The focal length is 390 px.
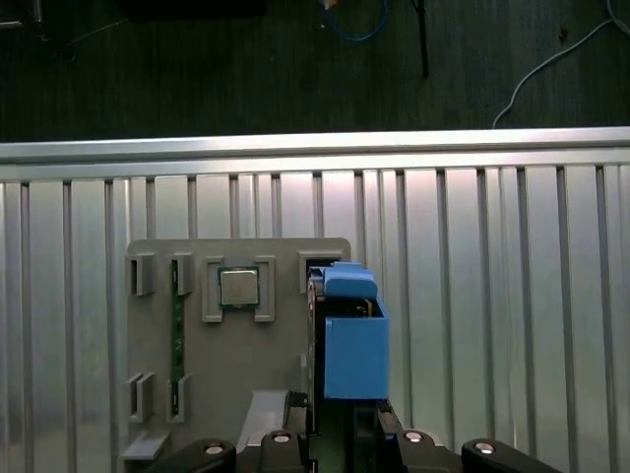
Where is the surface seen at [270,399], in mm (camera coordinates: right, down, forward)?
(-40, 142, 347)

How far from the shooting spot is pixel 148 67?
1.19 meters

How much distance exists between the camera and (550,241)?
14.74 inches

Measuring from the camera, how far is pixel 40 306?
36.1 cm

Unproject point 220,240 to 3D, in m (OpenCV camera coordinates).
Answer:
(-0.087, 0.000, 0.360)

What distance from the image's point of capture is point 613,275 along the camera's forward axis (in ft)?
1.23

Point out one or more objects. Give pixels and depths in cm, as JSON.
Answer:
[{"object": "processor chip", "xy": [237, 288], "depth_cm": 34.7}, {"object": "grey fixture tray", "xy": [245, 365], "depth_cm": 35.8}, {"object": "memory stick", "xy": [178, 325], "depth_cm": 34.3}]

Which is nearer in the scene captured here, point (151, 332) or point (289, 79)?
point (151, 332)

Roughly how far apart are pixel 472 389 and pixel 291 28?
1.18m

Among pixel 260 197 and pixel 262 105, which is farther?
pixel 262 105

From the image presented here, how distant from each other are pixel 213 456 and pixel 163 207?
0.31 meters

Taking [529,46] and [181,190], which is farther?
[529,46]

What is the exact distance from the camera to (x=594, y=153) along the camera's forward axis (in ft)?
1.24

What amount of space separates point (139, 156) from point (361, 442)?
1.120ft

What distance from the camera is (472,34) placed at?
1.23m

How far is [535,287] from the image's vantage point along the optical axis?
373 mm

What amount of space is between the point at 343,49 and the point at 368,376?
125.9 centimetres

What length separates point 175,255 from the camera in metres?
0.34
